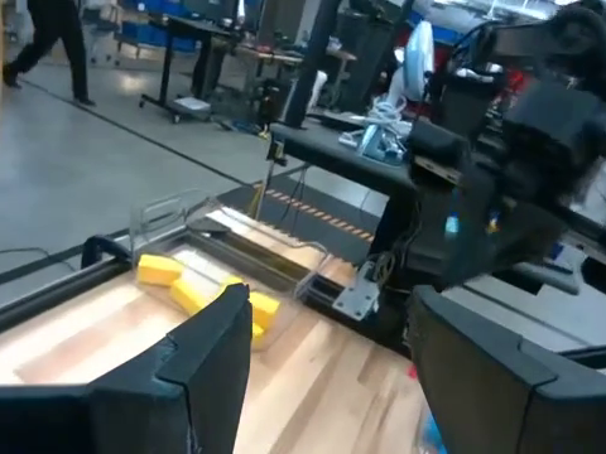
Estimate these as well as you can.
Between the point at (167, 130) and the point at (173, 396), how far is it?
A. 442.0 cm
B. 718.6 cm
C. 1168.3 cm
A
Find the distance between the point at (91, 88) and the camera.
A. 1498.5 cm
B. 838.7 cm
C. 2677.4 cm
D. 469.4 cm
D
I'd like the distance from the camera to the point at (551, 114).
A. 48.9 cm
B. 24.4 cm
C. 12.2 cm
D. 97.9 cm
B
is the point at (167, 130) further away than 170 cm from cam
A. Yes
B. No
A
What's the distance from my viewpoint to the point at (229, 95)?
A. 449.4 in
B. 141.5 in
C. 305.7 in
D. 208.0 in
D
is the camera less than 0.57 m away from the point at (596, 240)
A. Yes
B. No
A
